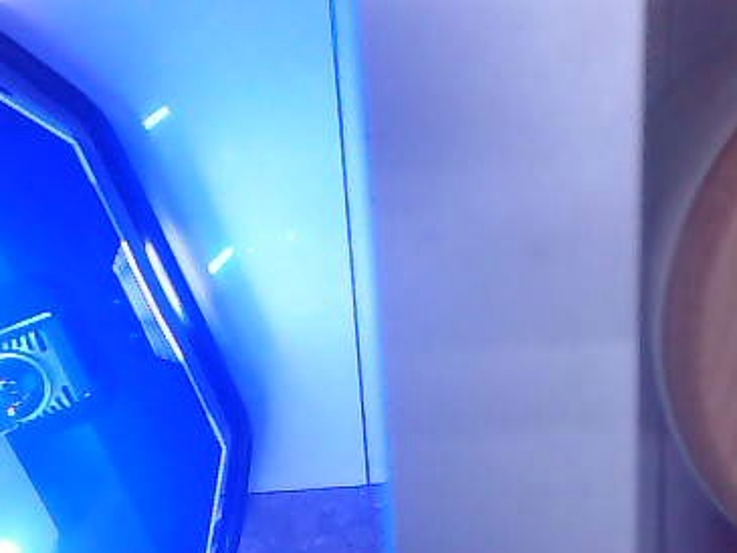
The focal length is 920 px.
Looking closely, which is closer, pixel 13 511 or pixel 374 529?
pixel 13 511

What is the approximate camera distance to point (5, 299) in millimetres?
698

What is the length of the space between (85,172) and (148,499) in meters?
0.272

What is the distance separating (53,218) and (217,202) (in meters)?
0.143

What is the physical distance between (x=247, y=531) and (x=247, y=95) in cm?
41.4

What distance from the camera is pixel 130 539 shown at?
2.521 ft

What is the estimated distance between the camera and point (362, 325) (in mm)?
823

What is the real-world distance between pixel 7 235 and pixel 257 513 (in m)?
0.360

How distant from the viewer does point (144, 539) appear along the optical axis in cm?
77.0

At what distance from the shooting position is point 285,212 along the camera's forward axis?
0.788 metres

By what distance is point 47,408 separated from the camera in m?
0.719

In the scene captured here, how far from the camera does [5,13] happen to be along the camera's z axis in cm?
70.9

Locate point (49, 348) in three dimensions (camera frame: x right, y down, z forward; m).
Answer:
(-0.239, 0.054, 0.702)

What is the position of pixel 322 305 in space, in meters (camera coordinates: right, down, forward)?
(-0.041, 0.026, 0.816)

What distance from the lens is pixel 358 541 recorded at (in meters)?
0.891

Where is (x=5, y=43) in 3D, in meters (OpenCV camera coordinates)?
(-0.271, -0.174, 0.694)

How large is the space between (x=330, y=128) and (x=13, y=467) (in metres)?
0.362

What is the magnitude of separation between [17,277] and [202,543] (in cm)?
26.7

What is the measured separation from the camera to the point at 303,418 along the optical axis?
851 millimetres
